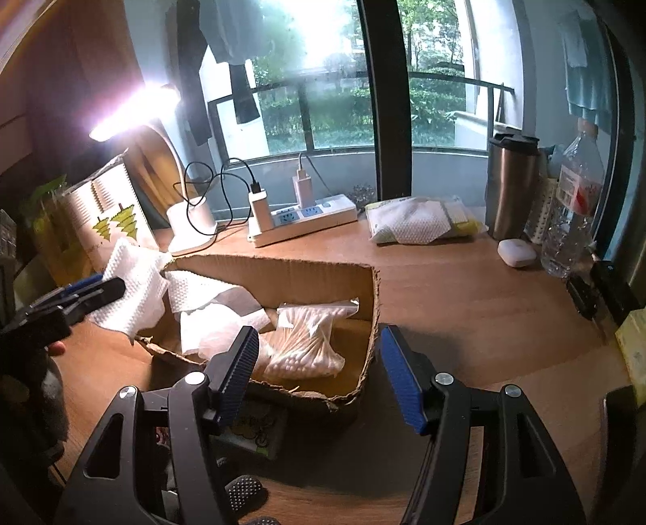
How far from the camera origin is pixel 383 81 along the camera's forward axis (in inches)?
14.41

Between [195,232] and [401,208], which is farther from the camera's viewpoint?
[195,232]

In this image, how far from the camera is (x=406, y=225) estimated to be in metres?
0.348

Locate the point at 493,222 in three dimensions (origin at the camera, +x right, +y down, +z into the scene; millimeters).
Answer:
(280, -65, 326)

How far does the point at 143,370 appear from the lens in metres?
0.229

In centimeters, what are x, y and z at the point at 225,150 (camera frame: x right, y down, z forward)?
(-22.3, -27.0, 52.0)

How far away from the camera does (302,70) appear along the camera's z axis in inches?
16.13

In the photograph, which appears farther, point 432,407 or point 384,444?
point 384,444

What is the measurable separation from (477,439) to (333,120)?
582mm

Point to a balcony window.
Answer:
(347, 105)

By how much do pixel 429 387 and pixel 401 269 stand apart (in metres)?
0.258

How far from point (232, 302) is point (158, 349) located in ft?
0.389

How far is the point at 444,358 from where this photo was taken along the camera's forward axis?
0.206 meters

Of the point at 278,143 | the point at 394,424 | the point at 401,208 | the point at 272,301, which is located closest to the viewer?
the point at 394,424

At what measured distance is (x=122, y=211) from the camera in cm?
32.5

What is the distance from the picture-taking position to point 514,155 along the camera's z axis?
0.241 metres

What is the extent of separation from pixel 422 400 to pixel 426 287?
0.781ft

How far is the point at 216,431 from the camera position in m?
0.060
